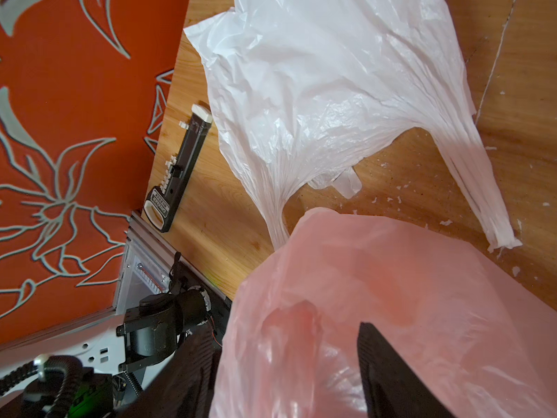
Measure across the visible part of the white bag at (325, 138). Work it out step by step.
Physical size ~ 31.2 cm
Edges: (231, 168), (469, 94)
Size in the image = sqrt((469 - 231)**2 + (168 - 94)**2) = 249 px
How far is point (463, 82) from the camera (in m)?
0.229
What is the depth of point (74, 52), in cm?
42.1
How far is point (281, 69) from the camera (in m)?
0.359
